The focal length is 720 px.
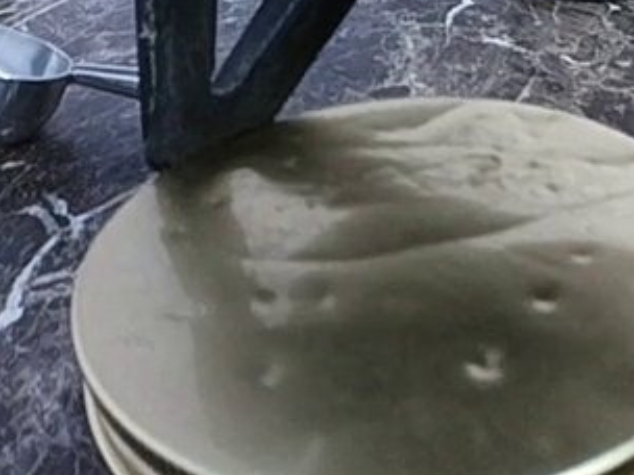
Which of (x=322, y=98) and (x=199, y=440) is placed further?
(x=322, y=98)

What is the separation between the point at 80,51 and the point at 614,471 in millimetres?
366

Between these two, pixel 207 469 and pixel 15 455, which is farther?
pixel 15 455

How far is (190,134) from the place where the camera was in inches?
4.28

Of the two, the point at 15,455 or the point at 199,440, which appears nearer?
the point at 199,440

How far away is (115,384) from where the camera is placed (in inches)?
2.79

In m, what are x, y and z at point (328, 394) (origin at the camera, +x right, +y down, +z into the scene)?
(0.001, 0.015, 0.067)

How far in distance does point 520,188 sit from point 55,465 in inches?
4.52

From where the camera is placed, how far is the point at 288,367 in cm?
7.0

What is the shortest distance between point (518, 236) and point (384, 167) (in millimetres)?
24

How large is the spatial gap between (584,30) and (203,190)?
0.969ft

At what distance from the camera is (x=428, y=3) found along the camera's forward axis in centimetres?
38.2

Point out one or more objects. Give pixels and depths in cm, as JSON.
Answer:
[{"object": "gold lid", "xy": [403, 296], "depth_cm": 7.7}]

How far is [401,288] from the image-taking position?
78 mm

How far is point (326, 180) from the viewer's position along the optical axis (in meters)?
0.099

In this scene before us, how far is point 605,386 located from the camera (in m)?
0.062

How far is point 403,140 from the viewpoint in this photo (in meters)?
0.105

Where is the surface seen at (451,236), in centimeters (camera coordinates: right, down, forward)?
(1.6, 0.0, 8.4)
